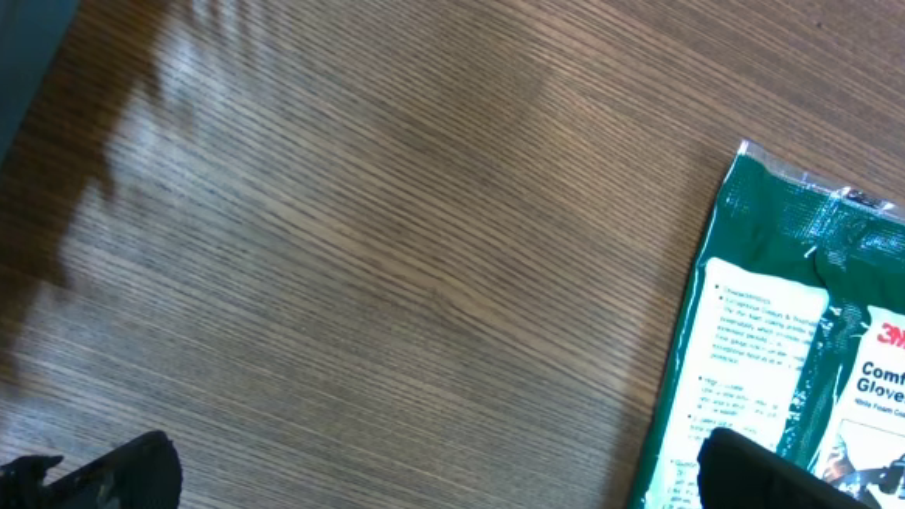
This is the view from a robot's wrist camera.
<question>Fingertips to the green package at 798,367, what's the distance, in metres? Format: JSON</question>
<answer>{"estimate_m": 0.18}</answer>
